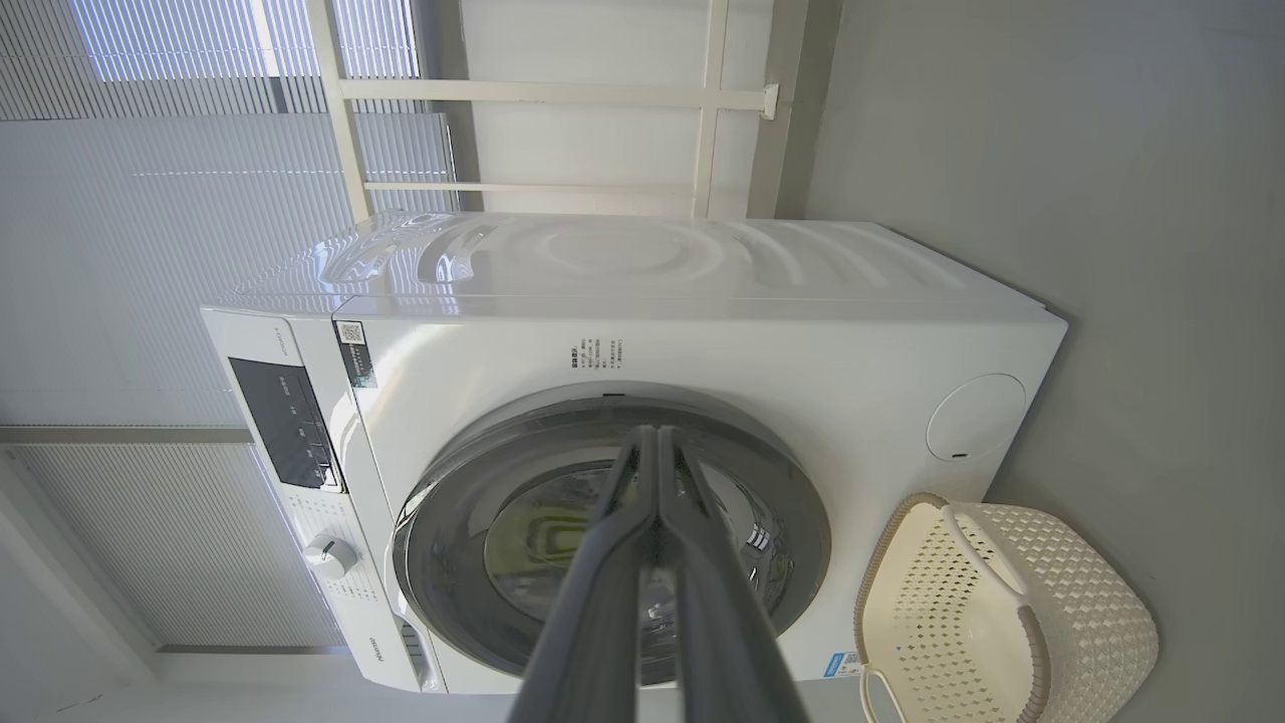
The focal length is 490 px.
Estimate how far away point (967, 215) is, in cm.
58.3
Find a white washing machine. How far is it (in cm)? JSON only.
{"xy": [703, 341], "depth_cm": 41.8}
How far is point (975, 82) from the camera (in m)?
0.561
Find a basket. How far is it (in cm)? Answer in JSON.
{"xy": [1084, 612], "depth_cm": 35.4}
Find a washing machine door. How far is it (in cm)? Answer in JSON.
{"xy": [472, 561], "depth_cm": 52.1}
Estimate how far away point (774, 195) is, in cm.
102.4
